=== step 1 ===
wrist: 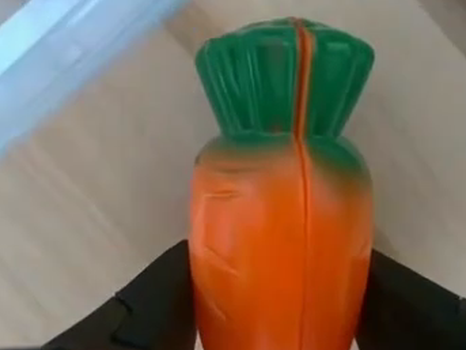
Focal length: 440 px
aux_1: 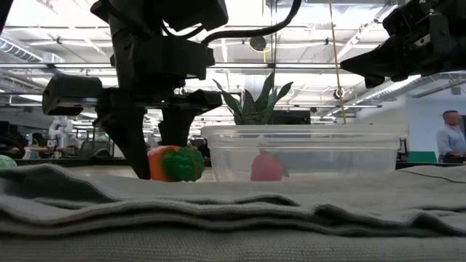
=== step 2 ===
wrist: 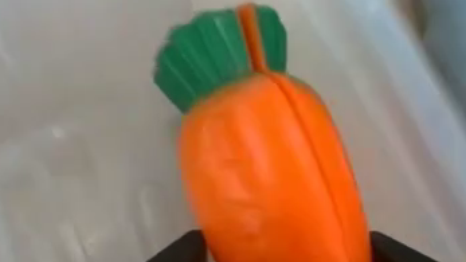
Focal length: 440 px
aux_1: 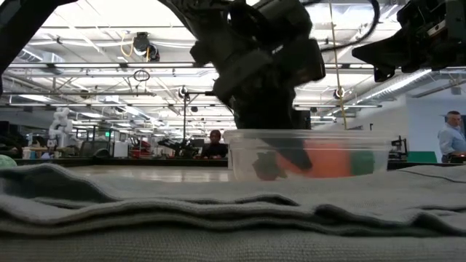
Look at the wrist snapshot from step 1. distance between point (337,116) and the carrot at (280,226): 0.024 m
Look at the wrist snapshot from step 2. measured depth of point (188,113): 0.103 m
